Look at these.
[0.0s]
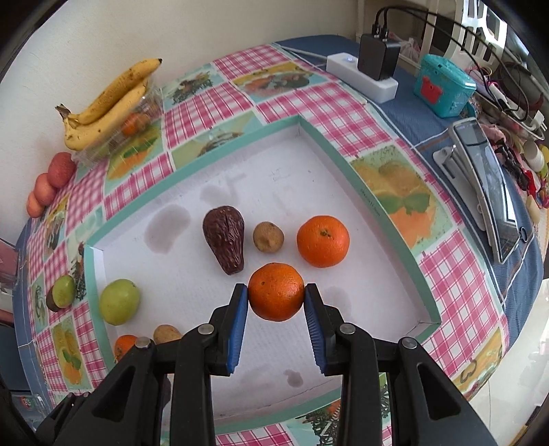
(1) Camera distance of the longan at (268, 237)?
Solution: 0.15 metres
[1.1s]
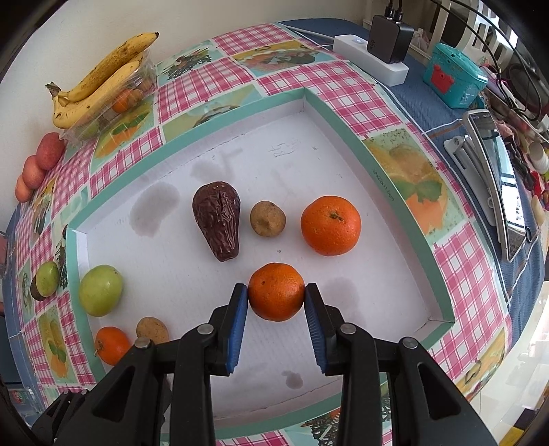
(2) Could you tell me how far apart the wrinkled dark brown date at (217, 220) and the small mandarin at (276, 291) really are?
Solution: 0.06 metres
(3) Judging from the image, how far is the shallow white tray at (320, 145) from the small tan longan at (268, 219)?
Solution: 0.09 metres
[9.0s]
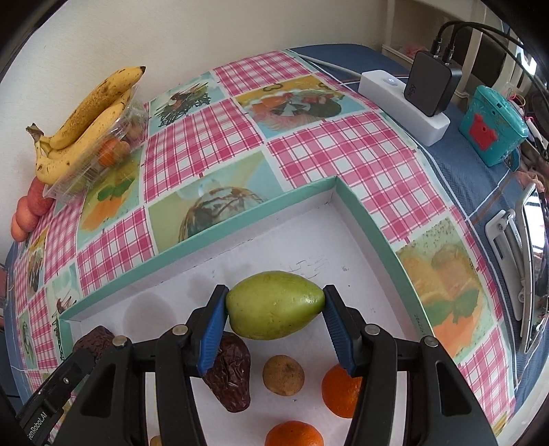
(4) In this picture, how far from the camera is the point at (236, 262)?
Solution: 0.14 metres
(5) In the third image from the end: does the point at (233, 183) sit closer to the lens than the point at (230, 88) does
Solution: yes
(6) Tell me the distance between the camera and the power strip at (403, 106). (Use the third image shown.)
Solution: 0.15 metres
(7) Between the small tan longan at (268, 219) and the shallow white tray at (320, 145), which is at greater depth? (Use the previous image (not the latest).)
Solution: the shallow white tray
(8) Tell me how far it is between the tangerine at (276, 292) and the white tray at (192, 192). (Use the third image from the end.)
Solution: 0.14 metres
